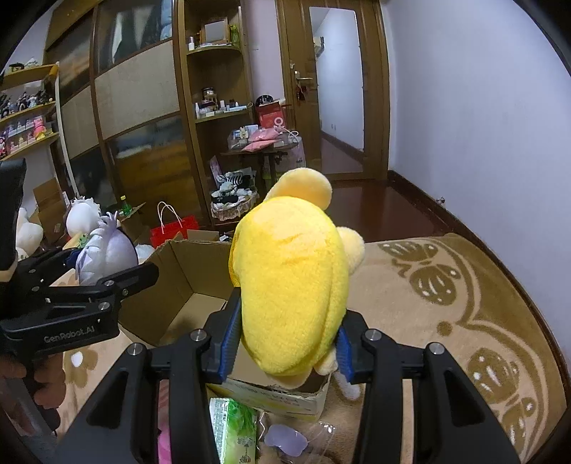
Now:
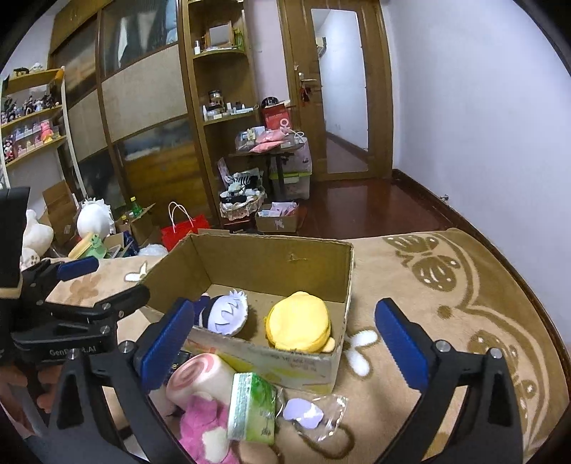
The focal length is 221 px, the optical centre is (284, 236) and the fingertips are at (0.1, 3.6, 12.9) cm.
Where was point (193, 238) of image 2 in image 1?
[172, 244]
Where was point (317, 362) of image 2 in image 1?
[299, 400]
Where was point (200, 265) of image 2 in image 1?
[180, 273]
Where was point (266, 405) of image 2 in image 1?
[245, 432]
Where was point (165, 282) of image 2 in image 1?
[141, 292]
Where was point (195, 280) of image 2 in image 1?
[175, 288]
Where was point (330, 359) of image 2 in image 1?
[315, 398]
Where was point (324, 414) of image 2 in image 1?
[309, 443]
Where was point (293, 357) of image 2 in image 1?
[272, 393]
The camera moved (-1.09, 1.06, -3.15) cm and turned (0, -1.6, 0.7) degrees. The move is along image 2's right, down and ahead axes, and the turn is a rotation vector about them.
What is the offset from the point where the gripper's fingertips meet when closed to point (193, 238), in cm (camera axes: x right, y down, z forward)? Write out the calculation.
Match in image 1: (172, 244)
Lens distortion: too large to triangulate
Estimated depth: about 32.0 cm
Right of the camera: about -14.1 cm
Down from the camera: about 0.2 cm
From the fingertips = (right, down, depth) - fingertips = (-14.1, 0.2, 32.0) - (0.1, 3.6, 12.9) = (-14.2, -3.4, 19.1) cm
Between the fingers? no
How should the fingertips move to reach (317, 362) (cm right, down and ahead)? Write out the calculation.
Match in image 1: (299, 400)
Lens distortion: too large to triangulate
Estimated depth: about 14.3 cm
Right of the camera: about 2.4 cm
Down from the camera: about 9.3 cm
From the fingertips = (right, down, depth) - fingertips = (2.4, 9.3, 14.3) - (0.1, 3.6, 12.9) = (2.3, 5.7, 1.4) cm
Between the fingers? no
